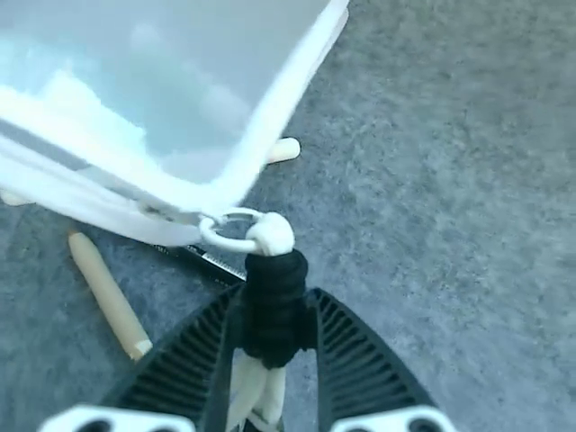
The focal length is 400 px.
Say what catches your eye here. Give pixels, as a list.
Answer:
- white ring (226, 232)

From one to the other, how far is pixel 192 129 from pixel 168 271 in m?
0.08

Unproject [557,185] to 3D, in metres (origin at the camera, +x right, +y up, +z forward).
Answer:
(0.146, 0.017, 0.230)

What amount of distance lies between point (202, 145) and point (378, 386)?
173 millimetres

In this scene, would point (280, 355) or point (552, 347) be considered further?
point (552, 347)

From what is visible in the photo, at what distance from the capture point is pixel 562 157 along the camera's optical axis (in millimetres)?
237

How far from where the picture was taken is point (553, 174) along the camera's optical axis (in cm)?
23.3

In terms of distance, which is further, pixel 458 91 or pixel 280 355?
pixel 458 91

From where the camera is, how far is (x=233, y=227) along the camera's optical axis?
8.37 inches

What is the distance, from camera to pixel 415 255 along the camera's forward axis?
0.21 meters

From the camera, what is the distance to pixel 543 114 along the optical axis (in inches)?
9.78

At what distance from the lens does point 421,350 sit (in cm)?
19.5

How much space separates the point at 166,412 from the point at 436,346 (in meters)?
0.15

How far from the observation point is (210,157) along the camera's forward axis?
0.729 feet

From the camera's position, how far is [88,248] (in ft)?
0.68

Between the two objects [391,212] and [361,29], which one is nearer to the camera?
[391,212]

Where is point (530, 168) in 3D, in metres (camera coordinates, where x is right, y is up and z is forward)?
(0.133, 0.027, 0.234)

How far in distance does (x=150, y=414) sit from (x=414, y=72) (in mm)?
243
